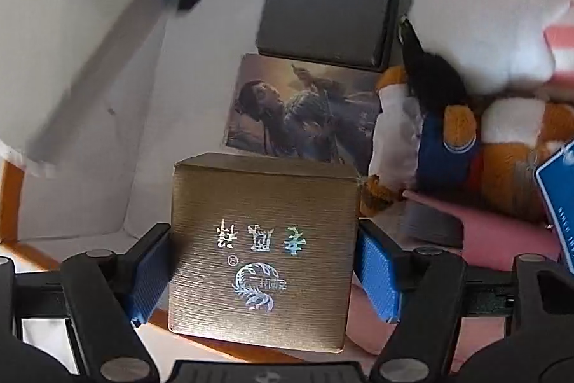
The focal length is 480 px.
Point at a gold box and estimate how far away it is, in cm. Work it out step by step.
Pixel: (262, 254)
Endpoints: (176, 244), (352, 259)
Size in the image = √((352 - 176)² + (259 - 244)²) = 177 px
True size ≈ 5.0 cm
Depth = focal length · true size / size in the image = 480 · 5.0 / 177 = 13.6 cm
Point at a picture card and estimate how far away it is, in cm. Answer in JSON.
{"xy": [304, 107], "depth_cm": 28.2}
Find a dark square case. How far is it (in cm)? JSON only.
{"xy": [329, 6], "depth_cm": 26.4}
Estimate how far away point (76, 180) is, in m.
0.295
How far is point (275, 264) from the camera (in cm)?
12.9
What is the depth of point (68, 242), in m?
0.284
